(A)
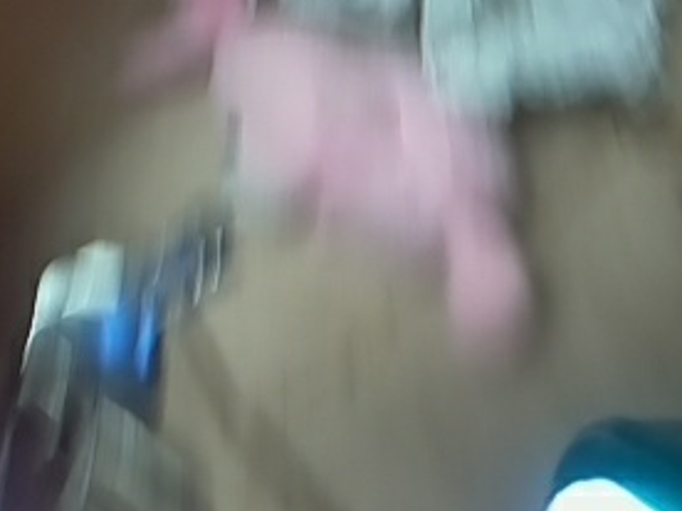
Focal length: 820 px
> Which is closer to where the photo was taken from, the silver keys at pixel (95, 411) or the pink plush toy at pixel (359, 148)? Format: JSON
{"result": "pink plush toy"}
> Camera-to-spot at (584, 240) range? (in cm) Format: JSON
{"result_cm": 18}
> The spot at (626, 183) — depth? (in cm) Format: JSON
{"result_cm": 17}
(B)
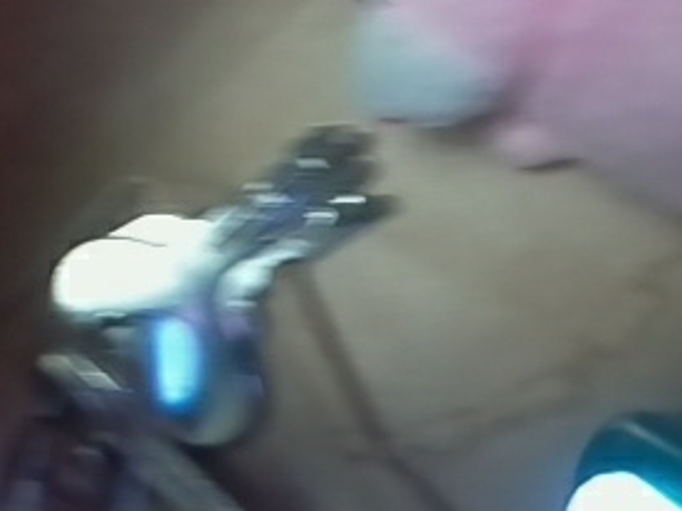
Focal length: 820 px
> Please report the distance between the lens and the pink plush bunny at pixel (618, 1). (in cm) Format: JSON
{"result_cm": 8}
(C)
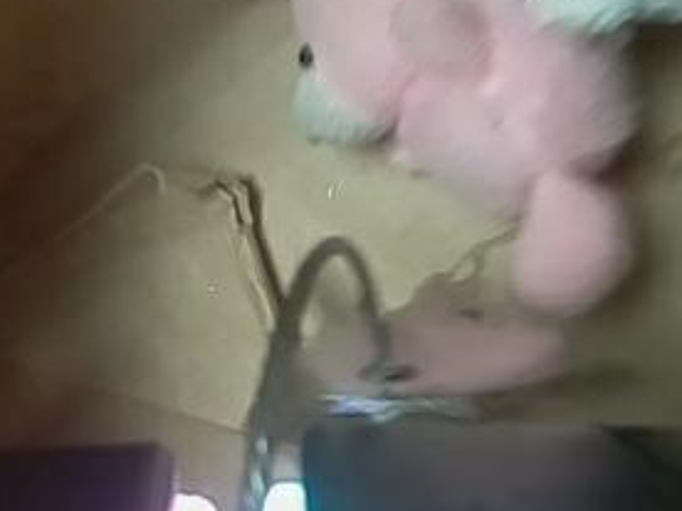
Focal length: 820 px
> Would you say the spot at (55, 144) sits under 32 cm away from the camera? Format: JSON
{"result": true}
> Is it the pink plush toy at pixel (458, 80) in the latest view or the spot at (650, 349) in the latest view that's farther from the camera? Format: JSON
{"result": "spot at (650, 349) in the latest view"}
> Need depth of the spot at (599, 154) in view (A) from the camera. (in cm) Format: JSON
{"result_cm": 18}
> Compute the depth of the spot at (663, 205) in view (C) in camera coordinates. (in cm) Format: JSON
{"result_cm": 16}
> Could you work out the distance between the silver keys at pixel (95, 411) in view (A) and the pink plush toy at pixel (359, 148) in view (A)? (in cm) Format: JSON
{"result_cm": 8}
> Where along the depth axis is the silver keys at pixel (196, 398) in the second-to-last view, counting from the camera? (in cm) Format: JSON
{"result_cm": 12}
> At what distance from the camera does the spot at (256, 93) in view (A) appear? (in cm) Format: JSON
{"result_cm": 15}
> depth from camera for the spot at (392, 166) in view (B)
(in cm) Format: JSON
{"result_cm": 12}
